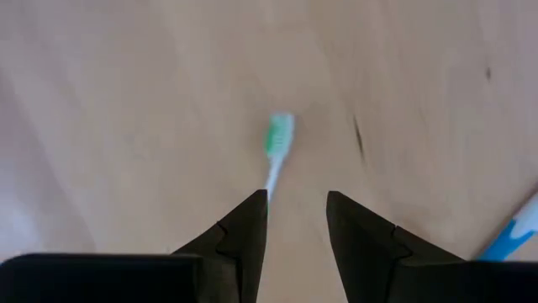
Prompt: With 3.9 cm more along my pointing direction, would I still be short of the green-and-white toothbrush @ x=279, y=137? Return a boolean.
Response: true

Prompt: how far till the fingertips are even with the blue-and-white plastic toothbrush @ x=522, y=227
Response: 5.8 cm

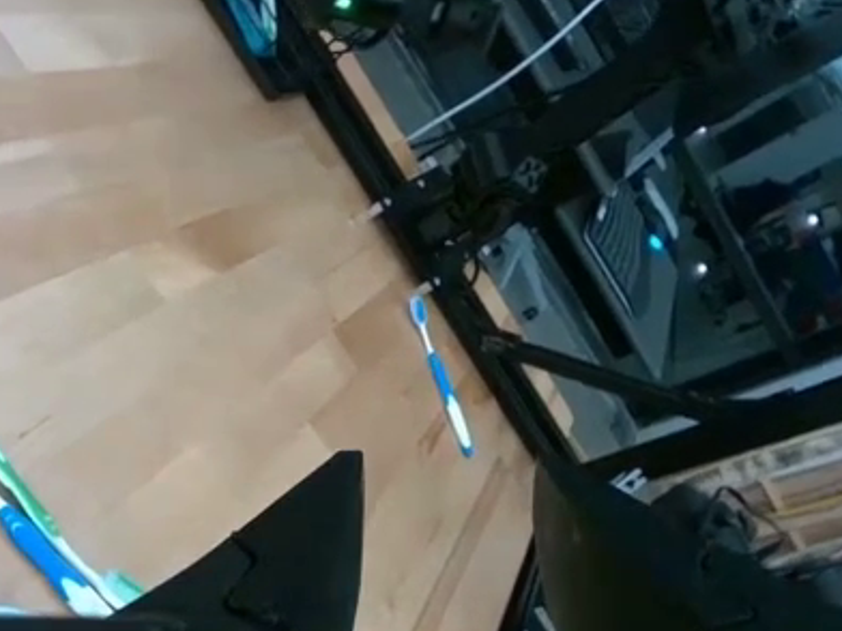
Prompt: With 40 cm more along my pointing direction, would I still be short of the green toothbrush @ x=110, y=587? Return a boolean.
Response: false

